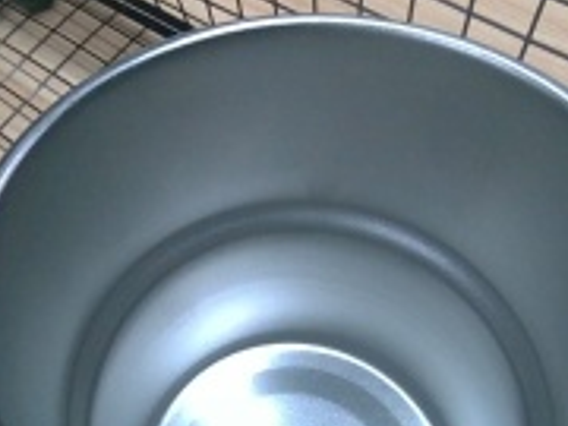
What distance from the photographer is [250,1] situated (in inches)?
8.95

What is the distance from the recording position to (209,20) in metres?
0.224

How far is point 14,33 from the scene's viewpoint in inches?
9.09

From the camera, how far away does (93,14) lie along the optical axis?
0.759ft

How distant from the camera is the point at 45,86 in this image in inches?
8.65

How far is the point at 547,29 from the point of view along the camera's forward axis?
8.66 inches

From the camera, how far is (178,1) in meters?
0.221

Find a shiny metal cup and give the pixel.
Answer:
(332,301)
